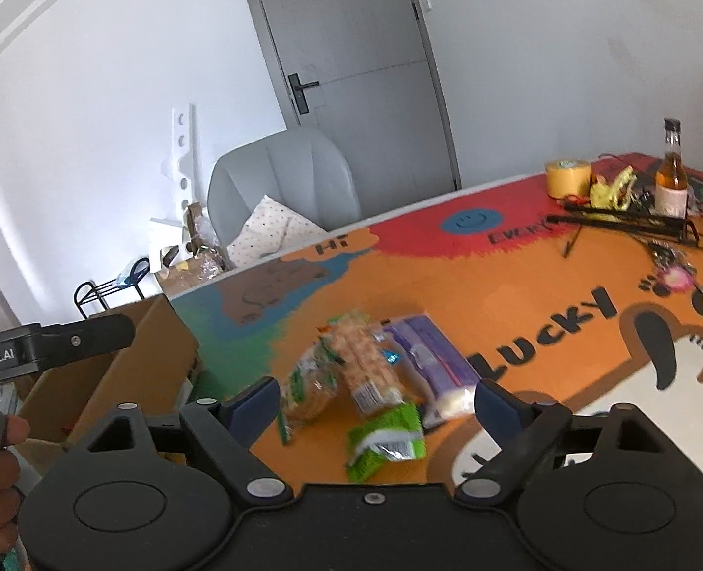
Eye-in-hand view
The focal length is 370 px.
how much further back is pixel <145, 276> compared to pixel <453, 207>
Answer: Pixel <145, 276> is farther by 128.4 centimeters.
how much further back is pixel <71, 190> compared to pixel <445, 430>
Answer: Pixel <71, 190> is farther by 148.5 centimeters.
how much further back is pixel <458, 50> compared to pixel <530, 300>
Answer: Pixel <458, 50> is farther by 108.5 centimeters.
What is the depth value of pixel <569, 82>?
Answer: Roughly 82.8 centimeters from the viewpoint.
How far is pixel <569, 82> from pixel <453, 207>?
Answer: About 71.6 centimeters, straight-line.
